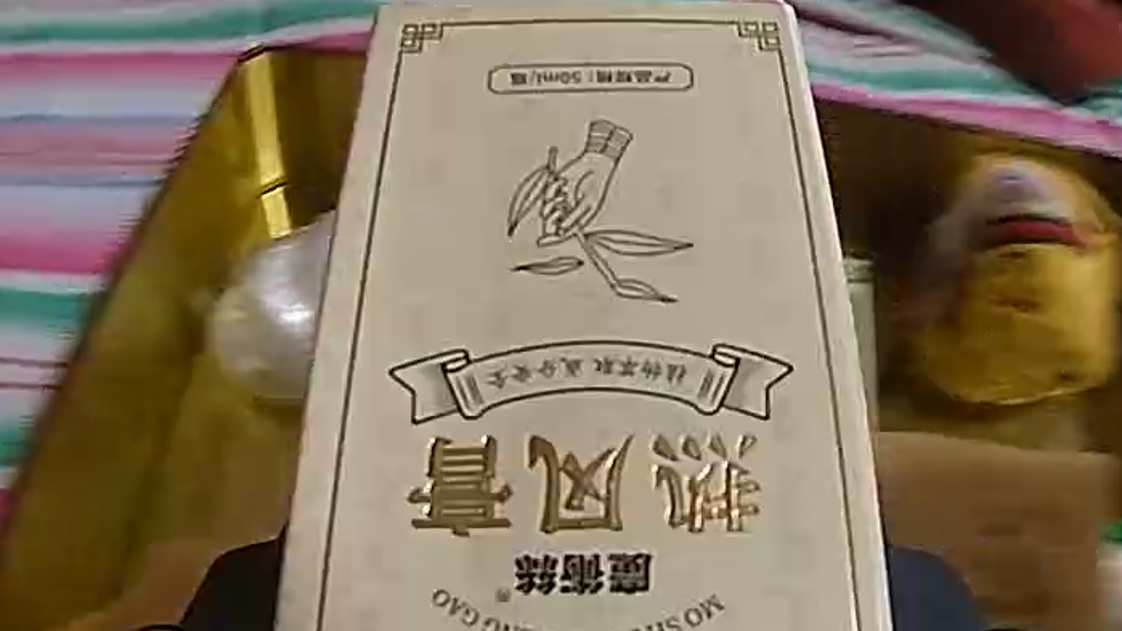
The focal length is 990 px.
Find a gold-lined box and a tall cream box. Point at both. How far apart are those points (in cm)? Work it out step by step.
Gold-lined box: pixel (137, 302), depth ≈ 19.7 cm
Tall cream box: pixel (586, 447), depth ≈ 8.2 cm
Offset in the image plane ≈ 9.6 cm
Depth offset = 19.7 - 8.2 = 11.5 cm
Distance = sqrt(offset in the image plane^2 + depth offset^2) = sqrt(9.6^2 + 11.5^2) = 15.0 cm
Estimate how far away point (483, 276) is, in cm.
9.2
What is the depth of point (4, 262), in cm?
25.6
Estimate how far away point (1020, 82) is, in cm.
38.2
